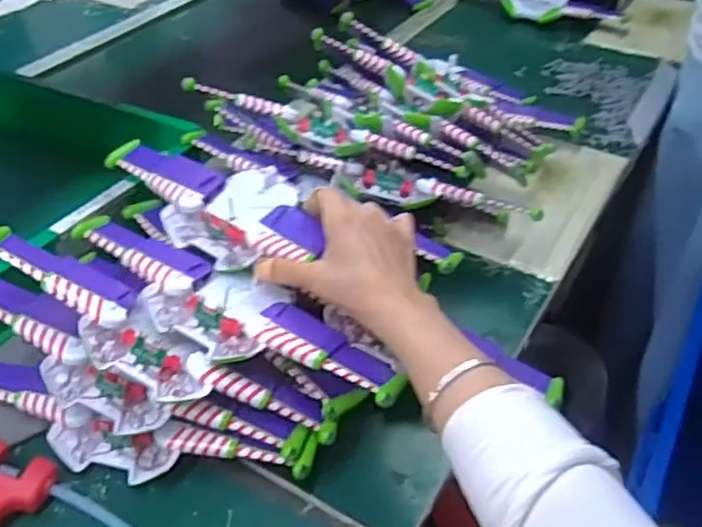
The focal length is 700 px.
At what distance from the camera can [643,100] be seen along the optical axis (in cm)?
98.0

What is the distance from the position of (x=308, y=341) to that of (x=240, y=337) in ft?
0.167

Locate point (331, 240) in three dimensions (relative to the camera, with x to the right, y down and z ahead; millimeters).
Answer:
(-16, -17, 526)

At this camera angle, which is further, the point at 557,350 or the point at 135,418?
the point at 557,350

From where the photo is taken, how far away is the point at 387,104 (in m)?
0.776

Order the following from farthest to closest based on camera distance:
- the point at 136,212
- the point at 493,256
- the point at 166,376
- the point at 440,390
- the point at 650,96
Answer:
the point at 650,96
the point at 493,256
the point at 136,212
the point at 166,376
the point at 440,390

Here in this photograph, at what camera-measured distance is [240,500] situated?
20.22 inches

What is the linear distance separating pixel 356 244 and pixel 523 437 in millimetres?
178

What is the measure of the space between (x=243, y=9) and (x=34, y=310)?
3.227 feet

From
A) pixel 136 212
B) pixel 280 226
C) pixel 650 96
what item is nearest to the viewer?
pixel 280 226

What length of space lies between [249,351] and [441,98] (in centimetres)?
40.2

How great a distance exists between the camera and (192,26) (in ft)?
4.499

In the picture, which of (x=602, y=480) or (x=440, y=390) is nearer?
(x=602, y=480)

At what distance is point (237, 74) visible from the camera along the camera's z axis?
142.6cm

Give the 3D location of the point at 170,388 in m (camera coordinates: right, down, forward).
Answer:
(-0.131, 0.090, 0.498)

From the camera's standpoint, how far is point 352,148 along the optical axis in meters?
0.694

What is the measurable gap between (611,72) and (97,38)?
2.684 feet

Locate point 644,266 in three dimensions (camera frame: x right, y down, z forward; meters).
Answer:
(0.448, 0.005, 1.146)

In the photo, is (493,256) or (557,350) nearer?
(493,256)

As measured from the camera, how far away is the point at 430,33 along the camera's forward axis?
4.000 ft

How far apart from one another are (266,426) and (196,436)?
0.053 m

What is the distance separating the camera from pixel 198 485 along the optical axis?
1.713ft

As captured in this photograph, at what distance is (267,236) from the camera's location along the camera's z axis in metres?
0.579
